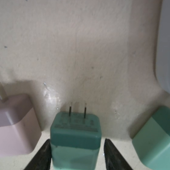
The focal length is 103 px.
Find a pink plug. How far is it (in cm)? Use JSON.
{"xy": [5, 124], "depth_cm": 7.7}
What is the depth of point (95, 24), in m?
0.074
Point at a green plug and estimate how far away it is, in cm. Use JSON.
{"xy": [74, 124], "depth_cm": 8.5}
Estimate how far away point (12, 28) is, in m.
0.079
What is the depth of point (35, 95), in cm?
9.8
